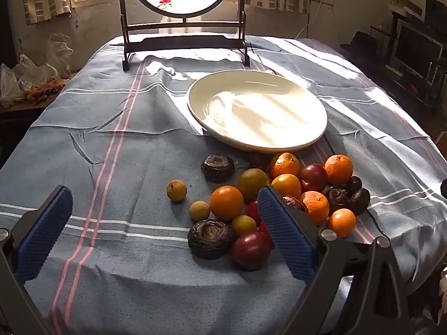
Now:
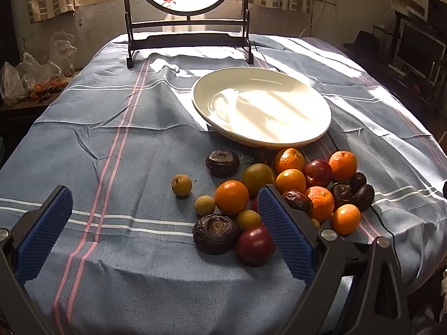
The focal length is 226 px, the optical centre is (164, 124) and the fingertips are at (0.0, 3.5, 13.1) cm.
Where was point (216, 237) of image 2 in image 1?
[211, 242]
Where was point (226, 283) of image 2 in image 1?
[221, 288]
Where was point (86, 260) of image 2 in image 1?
[82, 265]
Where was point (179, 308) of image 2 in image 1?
[174, 312]
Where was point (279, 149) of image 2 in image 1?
[274, 154]
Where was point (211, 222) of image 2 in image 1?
[205, 227]
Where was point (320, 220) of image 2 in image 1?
[316, 223]
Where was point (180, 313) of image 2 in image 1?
[175, 317]
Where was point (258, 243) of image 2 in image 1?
[252, 248]
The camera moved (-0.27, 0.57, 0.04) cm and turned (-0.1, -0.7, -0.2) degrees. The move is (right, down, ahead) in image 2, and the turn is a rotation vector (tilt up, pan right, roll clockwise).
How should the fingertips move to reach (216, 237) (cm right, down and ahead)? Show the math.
Same point in image 1: (211, 242)
Lens distortion: too large to triangulate
Estimated depth ≈ 18.8 cm
Right of the camera ≈ 4.8 cm
Down from the camera ≈ 10.5 cm
From the fingertips = (right, down, depth) - fingertips = (4.8, 10.5, 18.8) - (0.0, 3.5, 13.1) = (4.8, 7.0, 5.7) cm
Between the fingers? no
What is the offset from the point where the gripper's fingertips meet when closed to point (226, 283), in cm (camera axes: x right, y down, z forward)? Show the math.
Same point in image 1: (221, 288)
Lens distortion: too large to triangulate
Estimated depth ≈ 15.3 cm
Right of the camera ≈ 5.3 cm
Down from the camera ≈ 13.6 cm
From the fingertips = (right, down, depth) - fingertips = (5.3, 13.6, 15.3) - (0.0, 3.5, 13.1) = (5.3, 10.1, 2.2) cm
Between the fingers? no
